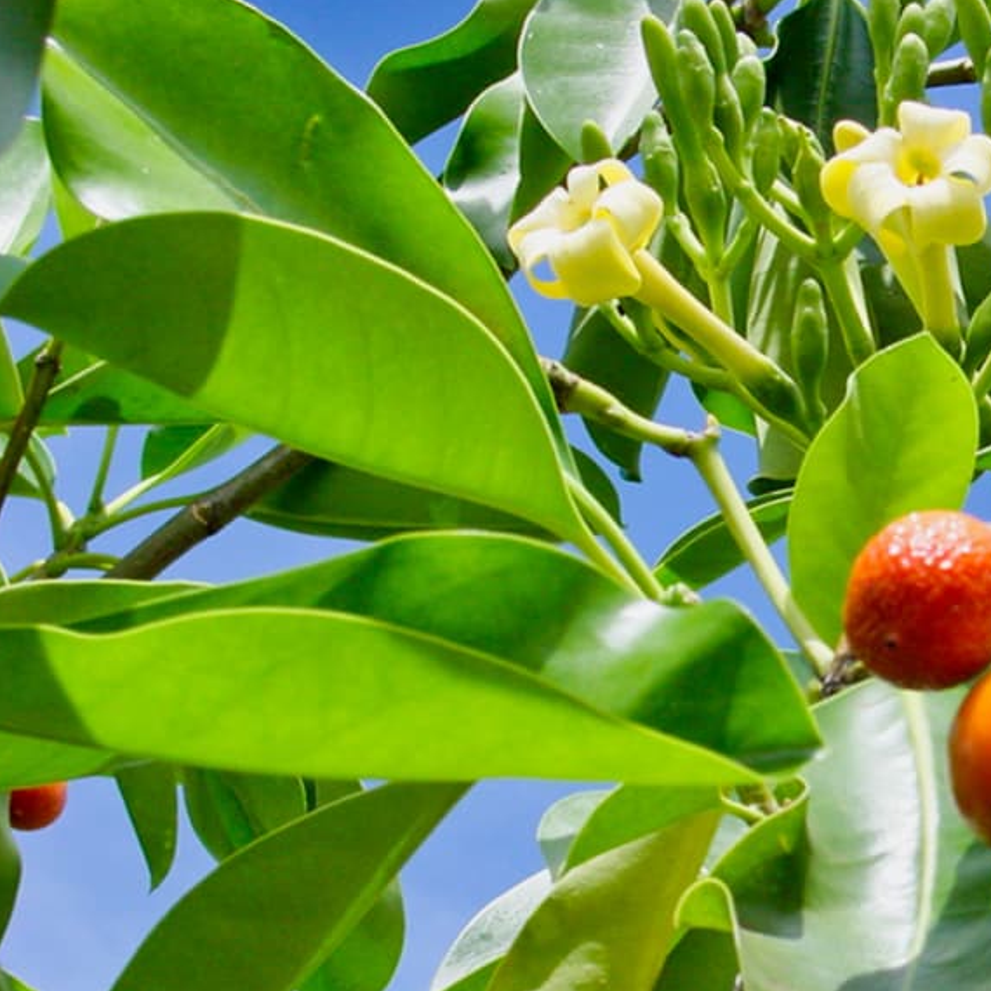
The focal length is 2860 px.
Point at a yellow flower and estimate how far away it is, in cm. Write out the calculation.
Location: (917, 199)
Endpoints: (897, 108), (951, 345)
Apparent size = √((951 - 897)² + (345 - 108)²) = 243 px
True size ≈ 3.2 cm
Distance from the camera = focal length · true size / apparent size = 2860 · 3.2 / 243 = 37.7 cm
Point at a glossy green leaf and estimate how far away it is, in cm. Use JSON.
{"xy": [555, 645], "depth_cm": 29.1}
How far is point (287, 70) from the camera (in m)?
0.370
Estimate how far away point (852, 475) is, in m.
0.364
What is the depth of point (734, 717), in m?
0.284
